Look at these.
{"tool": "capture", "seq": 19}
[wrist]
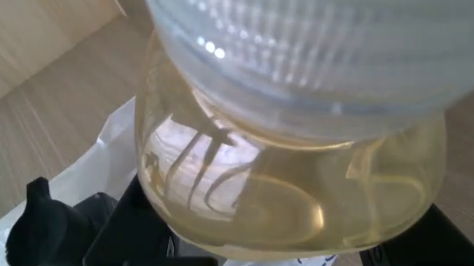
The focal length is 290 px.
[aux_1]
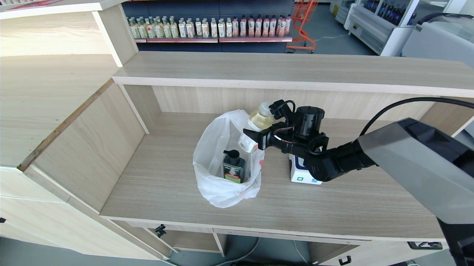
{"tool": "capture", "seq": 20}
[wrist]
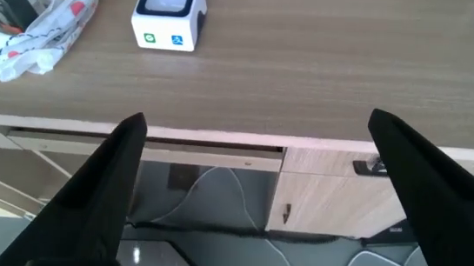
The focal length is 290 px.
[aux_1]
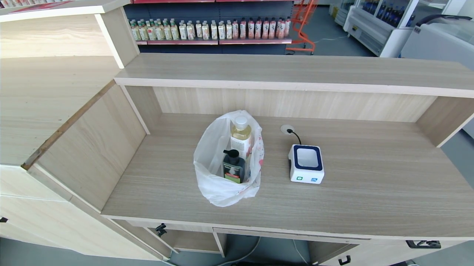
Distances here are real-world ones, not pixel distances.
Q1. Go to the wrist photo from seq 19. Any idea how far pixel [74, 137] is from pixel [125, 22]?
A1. About 0.226 m, straight-line.

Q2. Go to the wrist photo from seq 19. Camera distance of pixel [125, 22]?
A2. I'd estimate 0.463 m.

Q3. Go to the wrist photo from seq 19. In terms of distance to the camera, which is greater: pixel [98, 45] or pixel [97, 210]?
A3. Pixel [98, 45] is more distant.

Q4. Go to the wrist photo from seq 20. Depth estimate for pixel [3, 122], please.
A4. Roughly 0.414 m.

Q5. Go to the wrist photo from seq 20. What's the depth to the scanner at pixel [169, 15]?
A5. Looks like 0.425 m.

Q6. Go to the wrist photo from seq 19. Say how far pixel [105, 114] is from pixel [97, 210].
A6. Roughly 0.210 m in a straight line.

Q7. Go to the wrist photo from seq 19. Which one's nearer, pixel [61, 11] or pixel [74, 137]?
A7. Pixel [74, 137] is closer to the camera.

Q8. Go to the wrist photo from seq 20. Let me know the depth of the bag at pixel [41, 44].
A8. 0.419 m from the camera.

